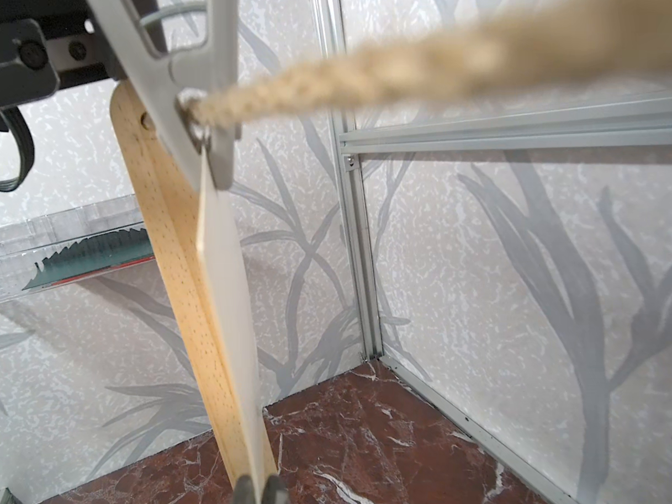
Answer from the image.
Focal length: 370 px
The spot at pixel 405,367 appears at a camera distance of seven hundred thirty-eight millimetres.
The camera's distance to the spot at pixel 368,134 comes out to six hundred four millimetres.
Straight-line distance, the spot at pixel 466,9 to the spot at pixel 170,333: five hundred eighty-five millimetres.
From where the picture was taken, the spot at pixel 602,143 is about three hundred forty millimetres away.
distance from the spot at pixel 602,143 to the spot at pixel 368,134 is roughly three hundred nineteen millimetres
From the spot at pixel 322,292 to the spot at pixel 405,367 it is two hundred three millimetres.
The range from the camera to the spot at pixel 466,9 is four hundred forty-four millimetres.
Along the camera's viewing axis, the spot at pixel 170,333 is six hundred nine millimetres out.
